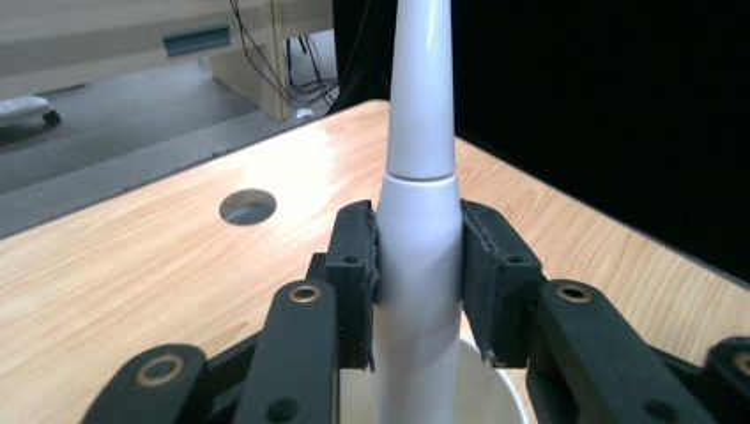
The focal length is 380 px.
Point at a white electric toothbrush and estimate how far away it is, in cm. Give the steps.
Position in the image: (418, 306)
Endpoints: (377, 211), (460, 213)
Apparent span = sqrt((460 - 377)**2 + (213 - 211)**2) = 83 px
Real span ~ 2.0 cm
Distance = focal length * real span / apparent span = 380 * 2.0 / 83 = 9.2 cm
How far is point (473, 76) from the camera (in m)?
0.92
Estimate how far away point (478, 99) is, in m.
0.94
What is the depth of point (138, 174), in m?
1.25
